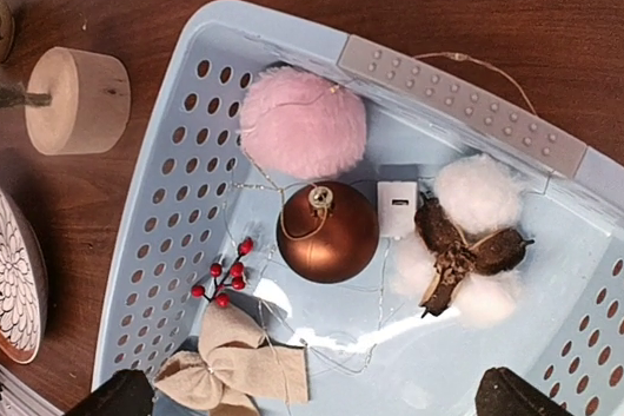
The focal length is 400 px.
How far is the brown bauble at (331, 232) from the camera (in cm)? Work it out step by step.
Real span ≈ 4.6 cm
Edges: (276, 232), (378, 232)
Span in pixels = 378 - 276 = 102 px
Depth = focal length × real span / span in pixels = 400 × 4.6 / 102 = 18.0 cm
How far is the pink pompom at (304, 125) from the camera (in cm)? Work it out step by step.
Real span ≈ 5.9 cm
Edges: (241, 106), (365, 144)
Span in pixels = √((365 - 241)² + (144 - 106)²) = 130 px
Depth = focal length × real span / span in pixels = 400 × 5.9 / 130 = 18.2 cm
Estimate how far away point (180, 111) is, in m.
0.156
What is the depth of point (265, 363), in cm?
22.7
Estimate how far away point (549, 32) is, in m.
0.160
